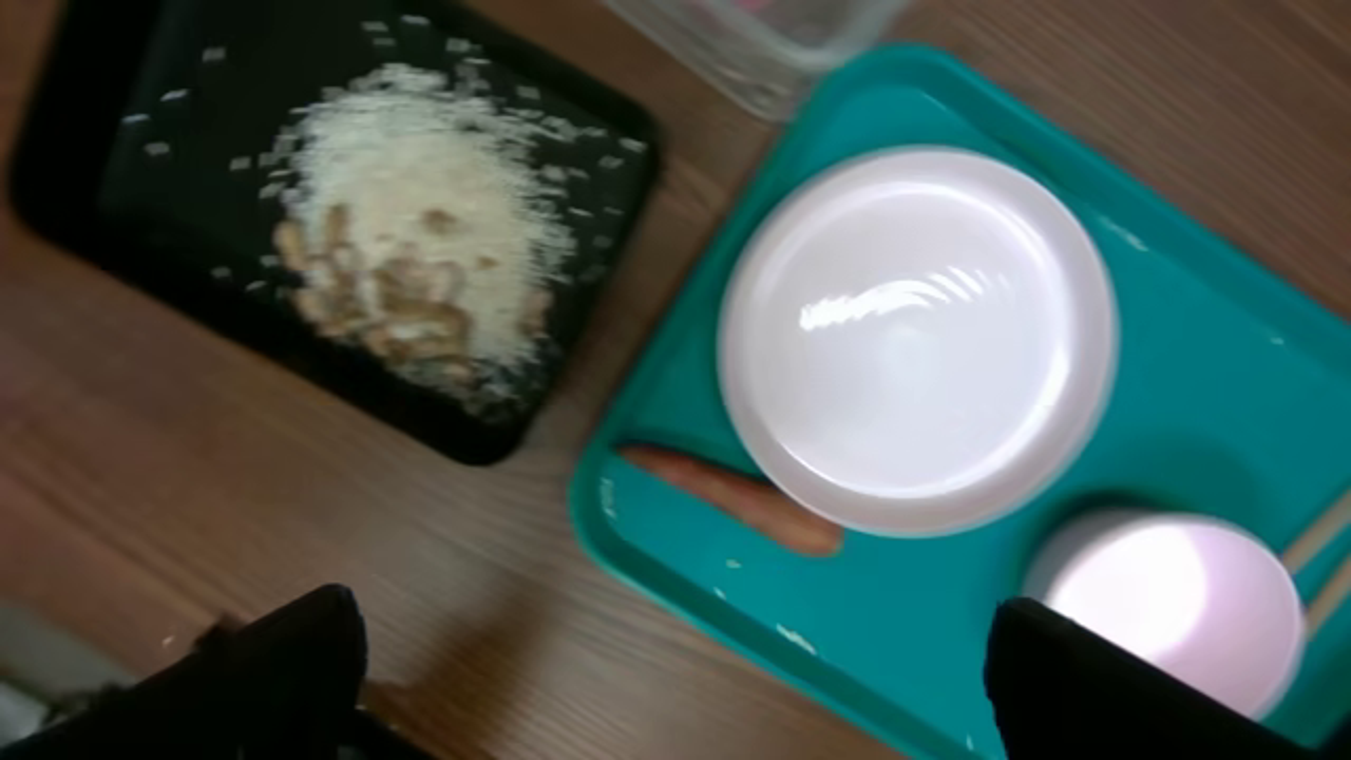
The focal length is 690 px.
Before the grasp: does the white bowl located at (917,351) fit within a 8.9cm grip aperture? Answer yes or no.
no
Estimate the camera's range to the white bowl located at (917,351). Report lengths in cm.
It's 34.4cm away.
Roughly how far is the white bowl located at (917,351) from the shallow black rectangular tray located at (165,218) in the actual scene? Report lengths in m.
Best guess: 0.392m.
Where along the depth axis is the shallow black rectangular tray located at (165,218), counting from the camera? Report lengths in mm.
About 352mm from the camera.
